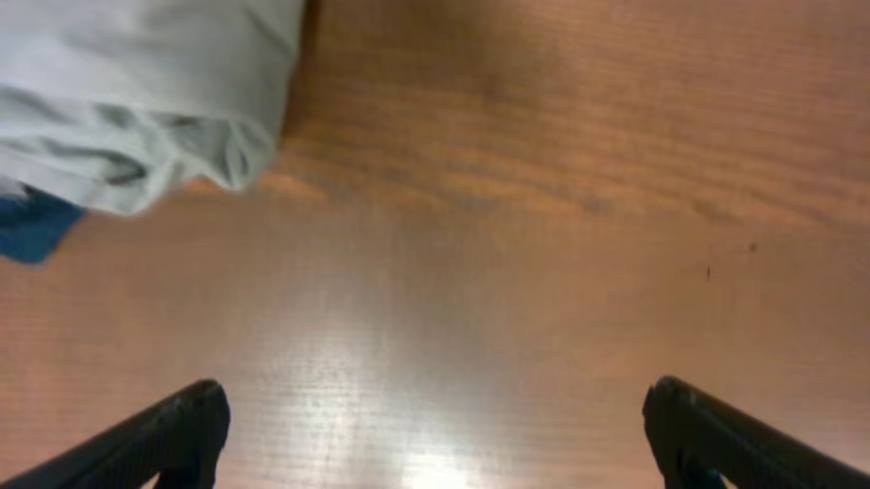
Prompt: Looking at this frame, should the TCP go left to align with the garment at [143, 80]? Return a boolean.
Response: True

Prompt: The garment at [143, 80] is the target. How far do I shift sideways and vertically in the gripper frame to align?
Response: Left by 0.109 m, up by 0.056 m.

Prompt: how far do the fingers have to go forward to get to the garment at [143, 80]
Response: 0.102 m.

